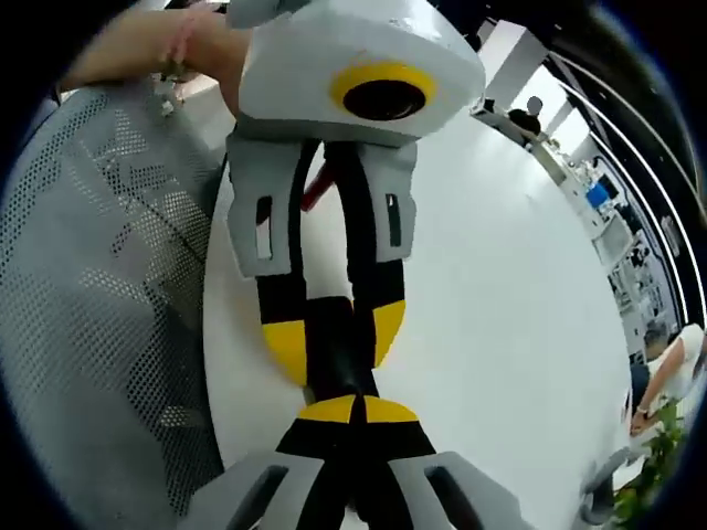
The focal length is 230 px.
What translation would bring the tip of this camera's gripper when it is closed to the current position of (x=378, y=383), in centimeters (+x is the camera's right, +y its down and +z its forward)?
(0.4, 1.0, 1.4)

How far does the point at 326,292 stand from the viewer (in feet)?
0.526

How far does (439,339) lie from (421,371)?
0.030 m

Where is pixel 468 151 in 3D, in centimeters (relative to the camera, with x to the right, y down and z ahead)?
(23.2, -26.7, 37.7)

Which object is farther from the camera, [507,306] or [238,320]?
[507,306]

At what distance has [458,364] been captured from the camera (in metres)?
0.163

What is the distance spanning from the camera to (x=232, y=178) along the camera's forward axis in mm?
78

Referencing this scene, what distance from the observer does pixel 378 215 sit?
10.7cm

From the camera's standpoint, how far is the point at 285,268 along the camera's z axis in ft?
0.322

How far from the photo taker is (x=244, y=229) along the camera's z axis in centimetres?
8.7

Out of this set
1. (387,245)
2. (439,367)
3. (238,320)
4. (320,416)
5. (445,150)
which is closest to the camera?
(320,416)

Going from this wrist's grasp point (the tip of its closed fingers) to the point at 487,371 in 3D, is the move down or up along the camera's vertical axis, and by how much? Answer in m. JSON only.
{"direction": "down", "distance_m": 0.021}

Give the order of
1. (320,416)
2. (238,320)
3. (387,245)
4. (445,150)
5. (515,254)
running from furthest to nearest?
(445,150) → (515,254) → (238,320) → (387,245) → (320,416)

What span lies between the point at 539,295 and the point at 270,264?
1.049ft

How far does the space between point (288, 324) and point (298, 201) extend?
2.24 inches

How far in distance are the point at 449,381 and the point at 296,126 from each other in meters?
0.182

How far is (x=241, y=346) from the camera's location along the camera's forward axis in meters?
0.128

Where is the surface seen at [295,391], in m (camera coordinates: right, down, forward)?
(-0.035, 0.065, 0.126)

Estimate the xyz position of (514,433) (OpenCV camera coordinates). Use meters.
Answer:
(0.150, 0.142, 0.145)

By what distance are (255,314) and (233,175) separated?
9.0 cm

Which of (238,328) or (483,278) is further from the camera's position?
(483,278)

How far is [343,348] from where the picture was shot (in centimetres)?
13.5

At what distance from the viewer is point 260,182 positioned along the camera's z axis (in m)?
0.082

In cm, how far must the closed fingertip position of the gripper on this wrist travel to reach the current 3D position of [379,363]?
1.1

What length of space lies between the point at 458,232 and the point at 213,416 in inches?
10.76

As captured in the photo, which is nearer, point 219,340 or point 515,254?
point 219,340

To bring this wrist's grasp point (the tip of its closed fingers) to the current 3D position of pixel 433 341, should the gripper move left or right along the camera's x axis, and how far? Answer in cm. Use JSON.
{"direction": "right", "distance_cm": 4.9}
